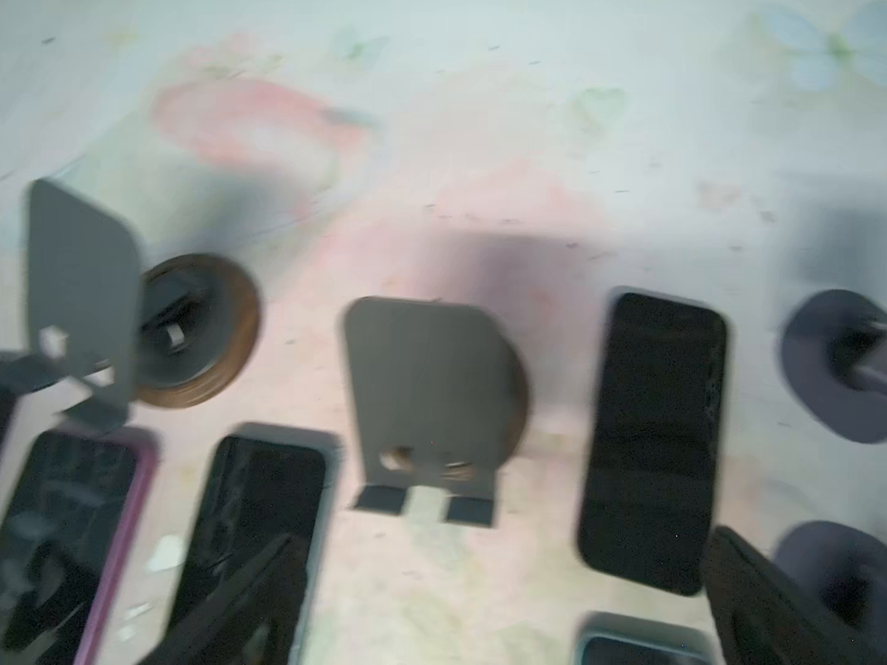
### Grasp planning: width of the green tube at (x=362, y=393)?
I can't tell, because I don't see any green tube.

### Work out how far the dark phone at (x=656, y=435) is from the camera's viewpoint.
234 millimeters.

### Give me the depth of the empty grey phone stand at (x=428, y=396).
169 millimeters.

